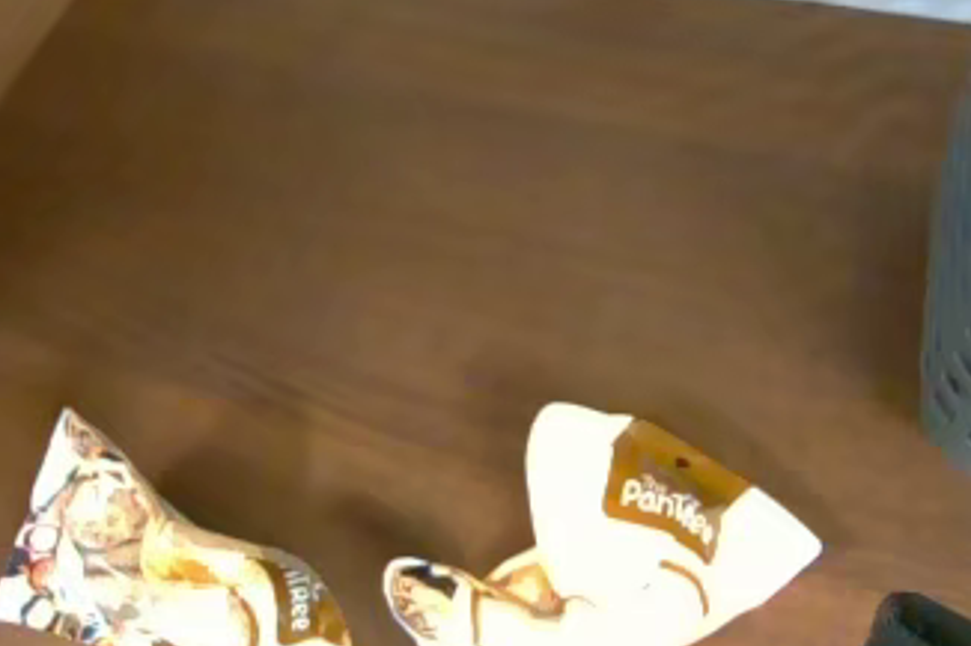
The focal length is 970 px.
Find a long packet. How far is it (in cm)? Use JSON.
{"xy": [186, 599], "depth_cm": 48.4}
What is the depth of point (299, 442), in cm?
57.2
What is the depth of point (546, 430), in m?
0.489
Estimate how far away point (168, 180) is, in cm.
69.4
